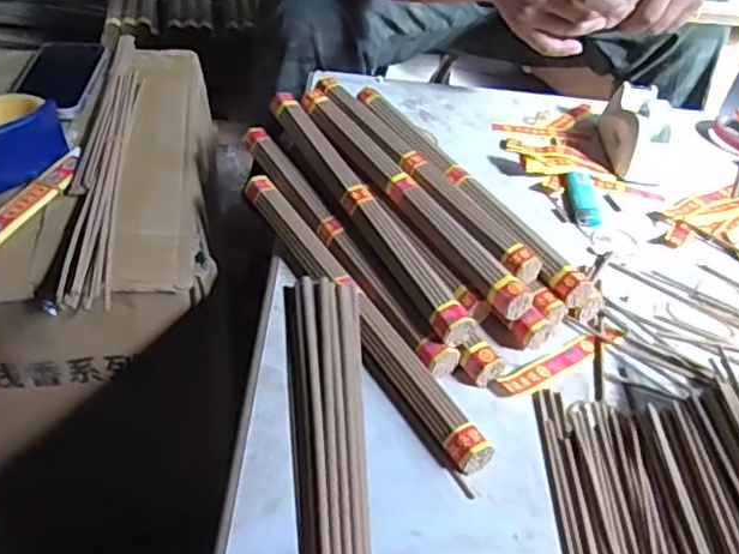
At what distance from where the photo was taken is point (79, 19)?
159.2cm

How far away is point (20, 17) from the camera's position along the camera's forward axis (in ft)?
5.168

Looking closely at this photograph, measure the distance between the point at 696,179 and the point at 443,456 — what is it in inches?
18.01

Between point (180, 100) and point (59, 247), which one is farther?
point (180, 100)

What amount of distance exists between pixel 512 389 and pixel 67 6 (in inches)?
58.95

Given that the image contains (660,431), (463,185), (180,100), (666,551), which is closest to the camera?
(666,551)

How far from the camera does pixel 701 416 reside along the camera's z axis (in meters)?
0.462

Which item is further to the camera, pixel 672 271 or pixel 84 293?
pixel 672 271

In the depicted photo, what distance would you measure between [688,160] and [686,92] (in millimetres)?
344

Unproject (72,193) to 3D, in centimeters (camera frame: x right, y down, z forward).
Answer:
(-27.2, -7.6, 64.6)

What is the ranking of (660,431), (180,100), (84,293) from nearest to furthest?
(660,431)
(84,293)
(180,100)

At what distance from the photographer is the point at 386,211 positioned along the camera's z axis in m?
0.562

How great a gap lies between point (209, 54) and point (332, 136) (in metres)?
0.703

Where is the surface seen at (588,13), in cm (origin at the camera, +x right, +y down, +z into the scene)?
(21.5, -25.8, 69.5)

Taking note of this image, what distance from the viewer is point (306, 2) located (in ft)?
2.809

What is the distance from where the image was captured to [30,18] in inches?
62.01

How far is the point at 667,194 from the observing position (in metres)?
0.704

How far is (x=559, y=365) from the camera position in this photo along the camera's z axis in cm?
52.1

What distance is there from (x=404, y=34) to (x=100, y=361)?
2.073ft

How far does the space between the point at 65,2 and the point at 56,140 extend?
1098 mm

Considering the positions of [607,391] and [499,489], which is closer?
[499,489]

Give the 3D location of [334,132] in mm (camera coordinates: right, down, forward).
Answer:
(-32, -132, 647)

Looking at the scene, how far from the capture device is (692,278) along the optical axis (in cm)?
60.9
